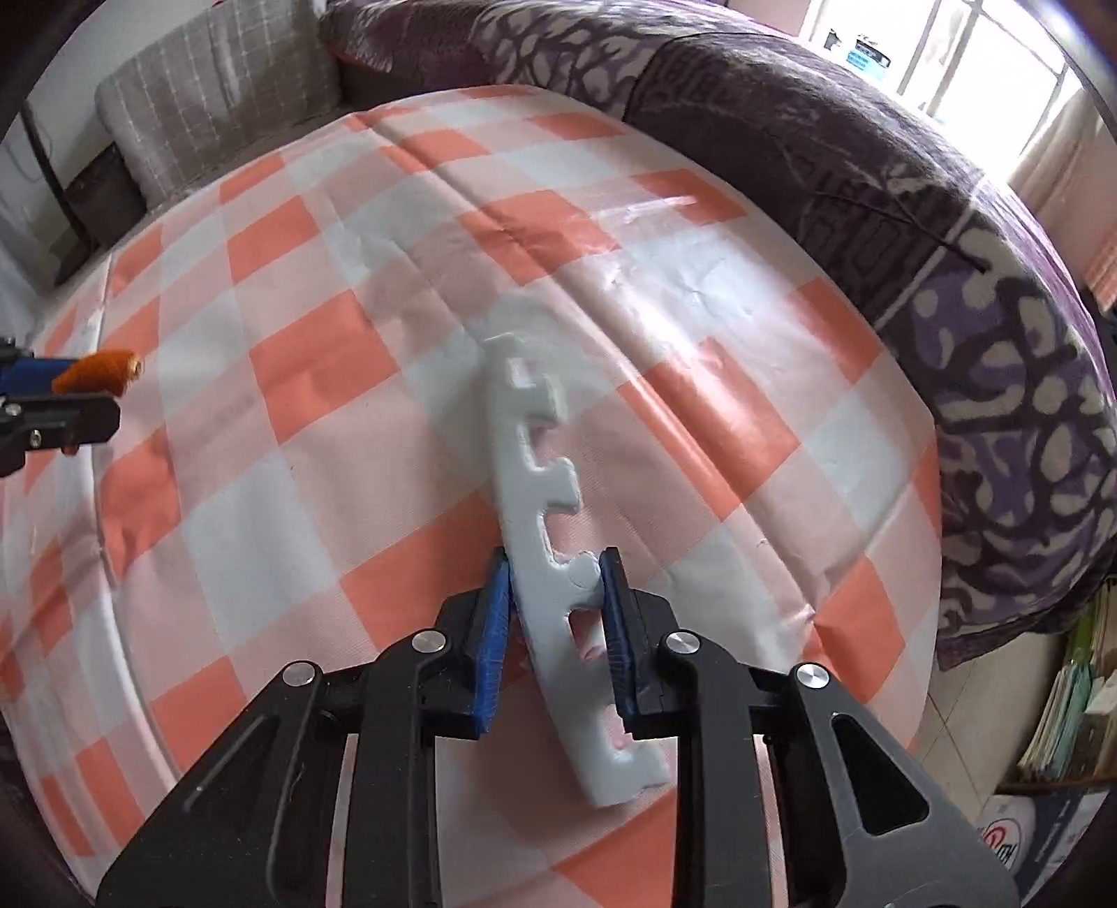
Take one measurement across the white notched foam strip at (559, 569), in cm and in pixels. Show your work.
True size ~ 2.3 cm
Edges: (513, 582), (597, 559)
Size in pixels = sqrt((597 - 513)**2 + (582 - 559)**2) = 87 px
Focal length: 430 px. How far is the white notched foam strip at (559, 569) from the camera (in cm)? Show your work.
Distance from the camera = focal length * true size / size in pixels = 430 * 2.3 / 87 = 11.4 cm
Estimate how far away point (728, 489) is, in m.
0.136
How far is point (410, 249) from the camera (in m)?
0.171
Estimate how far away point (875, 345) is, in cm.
18.7
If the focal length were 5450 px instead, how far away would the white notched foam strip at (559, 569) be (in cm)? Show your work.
Distance from the camera = focal length * true size / size in pixels = 5450 * 2.3 / 87 = 144.1 cm
